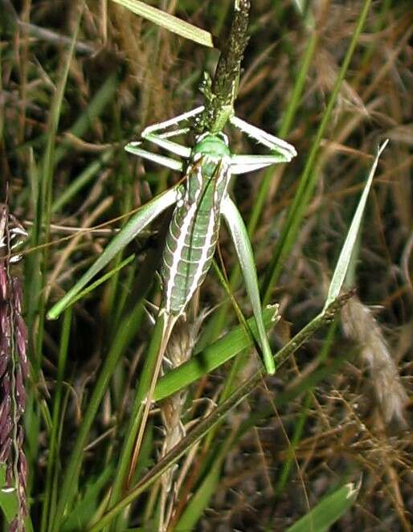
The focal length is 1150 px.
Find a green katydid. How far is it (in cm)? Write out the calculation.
Position in the image: (193, 222)
Opposite edges: (135, 453), (228, 116)
Span in the image = √((228 − 135)² + (453 − 116)²) = 350 px
Physical span ≈ 8.2 cm
Distance from the camera = focal length × physical span ÷ span in the image = 1150 × 8.2 ÷ 350 = 26.9 cm
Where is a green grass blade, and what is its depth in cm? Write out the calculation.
Position in the image: (352, 237)
Opposite edges: (325, 308), (386, 141)
Span in the image = √((386 − 325)² + (308 − 141)²) = 178 px
Physical span ≈ 4.2 cm
Distance from the camera = focal length × physical span ÷ span in the image = 1150 × 4.2 ÷ 178 = 27.1 cm
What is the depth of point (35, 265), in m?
0.346
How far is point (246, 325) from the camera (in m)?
0.285
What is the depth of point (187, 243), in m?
0.264
